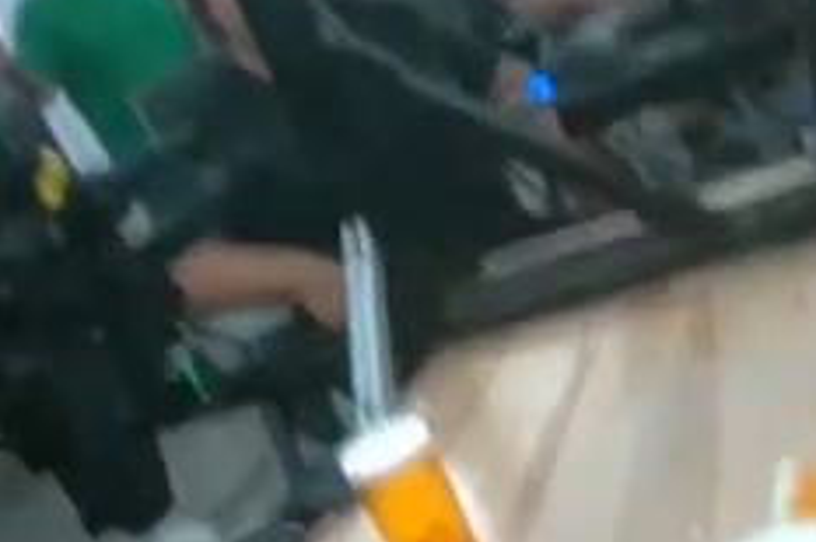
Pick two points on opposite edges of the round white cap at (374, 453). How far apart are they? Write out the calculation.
True span ≈ 4.3 cm
Edge pixels: (341, 470), (426, 428)
Span in the image = √((426 - 341)² + (470 - 428)²) = 95 px
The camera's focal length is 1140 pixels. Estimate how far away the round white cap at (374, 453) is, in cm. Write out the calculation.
Distance from the camera = focal length × true span / span in the image = 1140 × 4.3 / 95 = 51.6 cm
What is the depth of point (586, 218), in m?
0.86
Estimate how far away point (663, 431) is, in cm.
58.2
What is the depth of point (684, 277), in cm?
77.3
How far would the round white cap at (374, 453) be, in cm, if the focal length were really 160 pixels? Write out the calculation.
Distance from the camera = focal length × true span / span in the image = 160 × 4.3 / 95 = 7.2 cm
